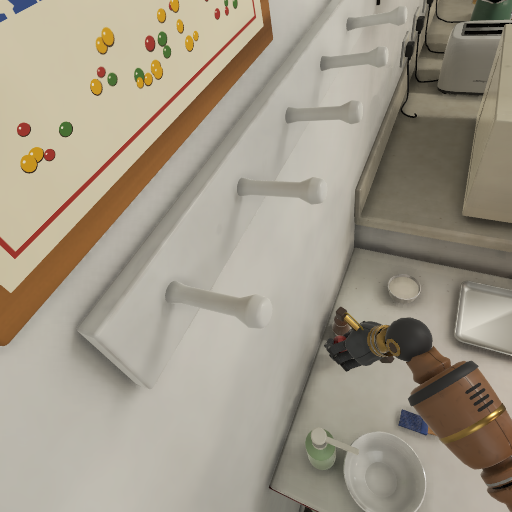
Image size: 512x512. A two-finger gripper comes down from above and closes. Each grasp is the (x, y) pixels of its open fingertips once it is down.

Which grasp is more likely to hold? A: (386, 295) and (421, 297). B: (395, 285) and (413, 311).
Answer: A

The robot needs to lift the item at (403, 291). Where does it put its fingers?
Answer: [[386, 294], [421, 297]]

